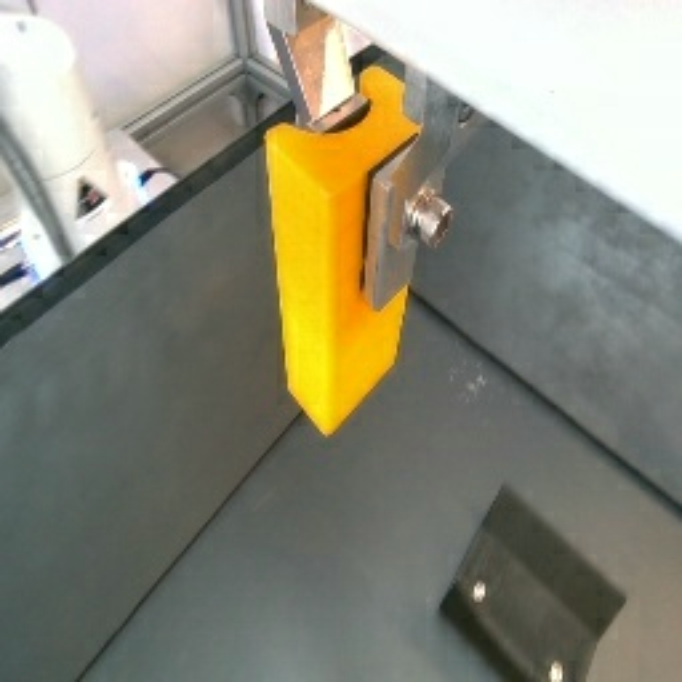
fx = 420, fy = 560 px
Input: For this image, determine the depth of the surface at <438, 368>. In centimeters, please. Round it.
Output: 51
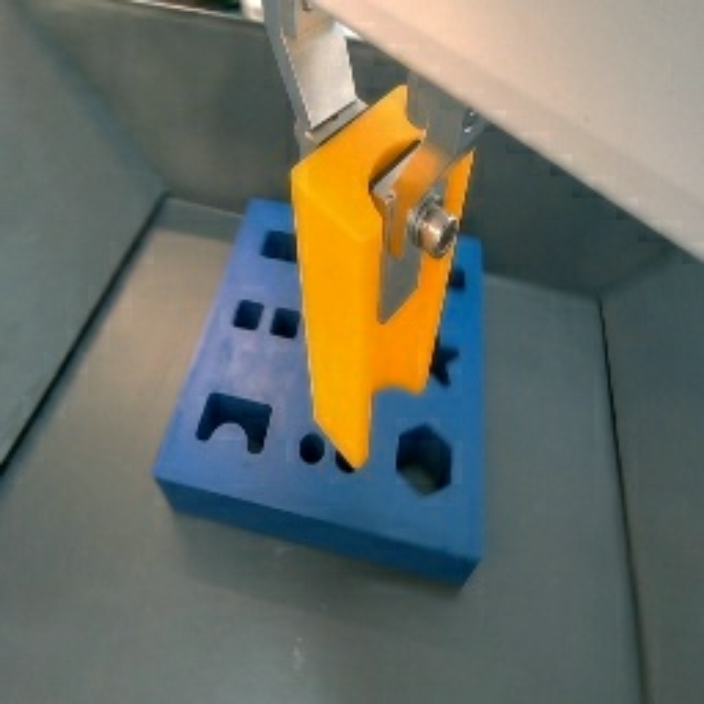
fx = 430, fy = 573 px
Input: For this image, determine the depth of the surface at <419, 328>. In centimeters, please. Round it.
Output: 17
